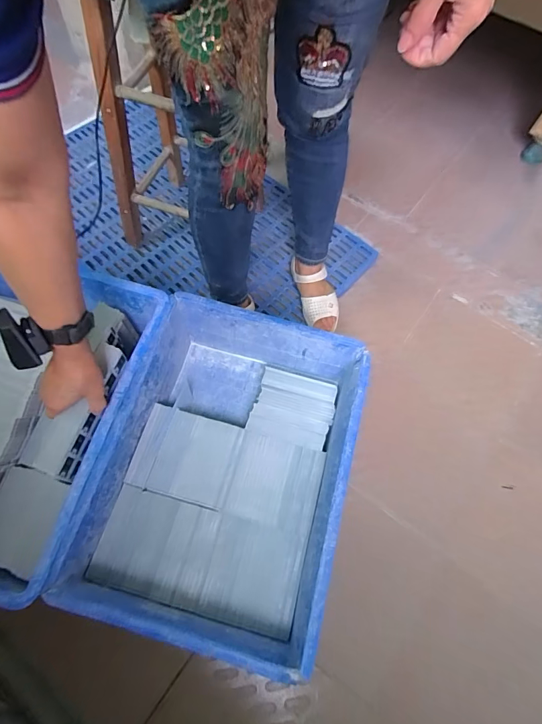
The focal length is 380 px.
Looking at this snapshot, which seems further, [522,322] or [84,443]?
[522,322]

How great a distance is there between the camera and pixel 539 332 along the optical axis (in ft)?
3.49

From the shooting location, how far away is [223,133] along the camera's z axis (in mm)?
495

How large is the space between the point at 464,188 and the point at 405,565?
4.090 feet

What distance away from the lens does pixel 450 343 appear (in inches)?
40.31

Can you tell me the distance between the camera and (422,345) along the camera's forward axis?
1.02m

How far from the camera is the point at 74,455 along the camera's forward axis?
1.745ft

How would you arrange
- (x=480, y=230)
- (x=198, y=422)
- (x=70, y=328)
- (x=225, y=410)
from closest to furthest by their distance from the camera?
(x=70, y=328), (x=198, y=422), (x=225, y=410), (x=480, y=230)

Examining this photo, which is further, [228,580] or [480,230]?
[480,230]

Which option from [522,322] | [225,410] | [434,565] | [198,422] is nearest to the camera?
[198,422]

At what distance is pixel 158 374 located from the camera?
0.65 meters

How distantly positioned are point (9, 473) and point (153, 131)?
1.10 metres

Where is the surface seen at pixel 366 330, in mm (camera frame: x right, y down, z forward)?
(260, -87, 1040)

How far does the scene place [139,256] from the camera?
40.23 inches

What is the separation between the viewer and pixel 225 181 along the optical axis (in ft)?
1.80

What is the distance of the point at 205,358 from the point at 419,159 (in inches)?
47.49

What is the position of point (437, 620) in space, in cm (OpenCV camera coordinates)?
(33.4, 51.8, 76.7)

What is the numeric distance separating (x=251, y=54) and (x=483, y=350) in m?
0.89

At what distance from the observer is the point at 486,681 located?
0.72 meters

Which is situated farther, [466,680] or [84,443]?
[466,680]

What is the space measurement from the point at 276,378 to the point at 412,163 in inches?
46.14

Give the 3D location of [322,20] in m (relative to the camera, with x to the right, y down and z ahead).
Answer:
(0.069, -0.450, 0.504)

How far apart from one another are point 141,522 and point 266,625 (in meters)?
0.24
